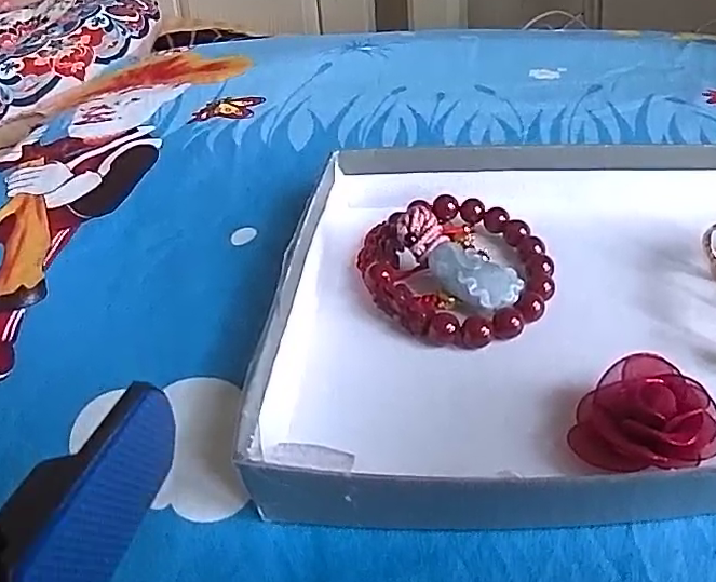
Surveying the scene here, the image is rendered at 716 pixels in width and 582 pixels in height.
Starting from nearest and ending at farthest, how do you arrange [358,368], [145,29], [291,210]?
[358,368]
[291,210]
[145,29]

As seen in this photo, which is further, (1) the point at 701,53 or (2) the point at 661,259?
(1) the point at 701,53

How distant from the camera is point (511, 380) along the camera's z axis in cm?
22.6

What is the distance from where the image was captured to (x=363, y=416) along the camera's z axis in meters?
0.22

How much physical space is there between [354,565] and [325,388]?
0.225ft

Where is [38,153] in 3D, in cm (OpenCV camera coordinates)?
(-21.0, -8.1, 39.1)

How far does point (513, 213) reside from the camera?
11.35 inches

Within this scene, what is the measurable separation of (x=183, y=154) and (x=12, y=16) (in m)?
0.60

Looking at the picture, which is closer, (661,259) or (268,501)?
(268,501)

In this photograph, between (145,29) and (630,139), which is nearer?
(630,139)

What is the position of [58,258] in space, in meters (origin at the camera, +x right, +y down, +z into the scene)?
(-0.152, -0.012, 0.315)

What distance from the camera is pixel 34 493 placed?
0.08 metres

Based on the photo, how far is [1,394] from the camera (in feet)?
0.81

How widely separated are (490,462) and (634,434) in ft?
0.15

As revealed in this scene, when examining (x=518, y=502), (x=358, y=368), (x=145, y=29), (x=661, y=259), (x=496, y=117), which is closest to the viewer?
(x=518, y=502)

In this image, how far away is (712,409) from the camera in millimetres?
184

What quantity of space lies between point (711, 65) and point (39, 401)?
0.47 metres

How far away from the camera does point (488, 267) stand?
0.806 ft

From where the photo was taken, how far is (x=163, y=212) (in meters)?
0.34

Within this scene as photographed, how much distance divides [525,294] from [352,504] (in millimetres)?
108

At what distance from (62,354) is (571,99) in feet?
1.06

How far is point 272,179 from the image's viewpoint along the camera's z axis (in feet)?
1.14

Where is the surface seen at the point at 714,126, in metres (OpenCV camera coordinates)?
(0.211, -0.094, 0.347)
